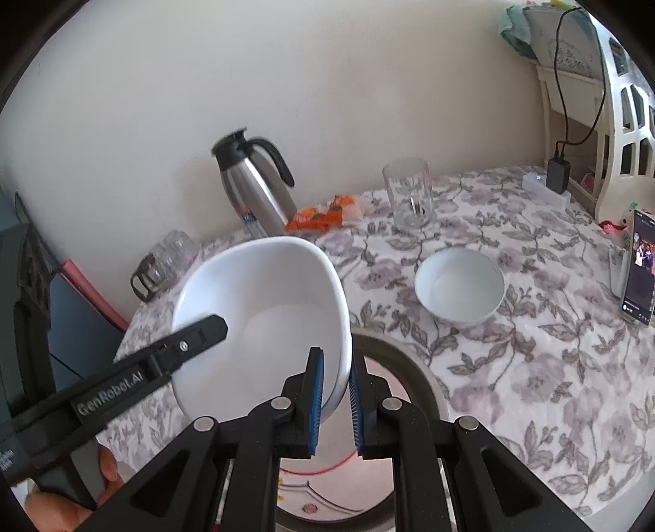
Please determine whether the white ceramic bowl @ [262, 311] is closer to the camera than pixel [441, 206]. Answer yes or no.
Yes
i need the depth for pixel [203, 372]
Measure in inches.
Approximately 5.5 inches
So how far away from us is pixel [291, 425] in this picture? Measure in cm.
Approximately 7.3 centimeters
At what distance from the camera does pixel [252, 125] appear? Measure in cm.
Approximately 49.9 centimeters
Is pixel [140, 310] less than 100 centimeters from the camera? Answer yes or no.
Yes
